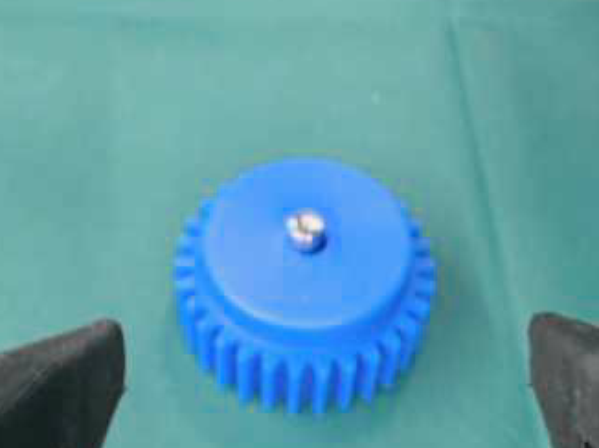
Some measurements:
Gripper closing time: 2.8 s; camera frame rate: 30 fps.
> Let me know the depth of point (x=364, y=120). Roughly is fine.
From the lens, point (x=364, y=120) is about 48 centimetres away.
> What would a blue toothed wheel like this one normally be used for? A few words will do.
Transmitting rotation in a machine
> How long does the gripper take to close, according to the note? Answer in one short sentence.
The gripper takes 2.8 s to close.
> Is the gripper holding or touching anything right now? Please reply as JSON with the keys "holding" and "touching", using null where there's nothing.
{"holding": null, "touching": null}
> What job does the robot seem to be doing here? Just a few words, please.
Reaching to grasp a blue gear
